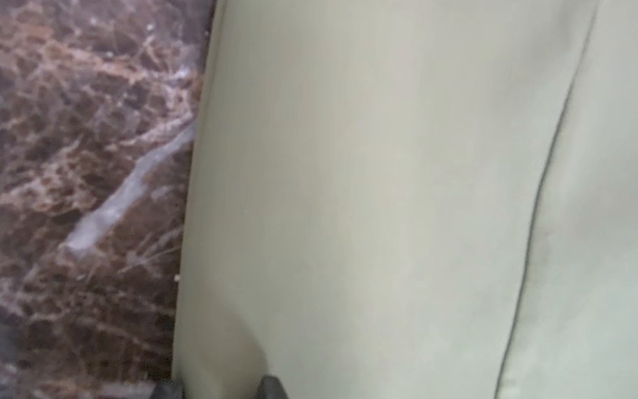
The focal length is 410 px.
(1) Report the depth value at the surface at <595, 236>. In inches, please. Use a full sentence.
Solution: The range from the camera to the surface at <595, 236> is 5.4 inches.
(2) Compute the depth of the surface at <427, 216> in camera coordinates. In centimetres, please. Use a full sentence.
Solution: In camera coordinates, the surface at <427, 216> has a depth of 11.5 centimetres.
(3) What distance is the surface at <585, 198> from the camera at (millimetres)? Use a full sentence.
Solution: The estimated depth of the surface at <585, 198> from the camera is 134 millimetres.
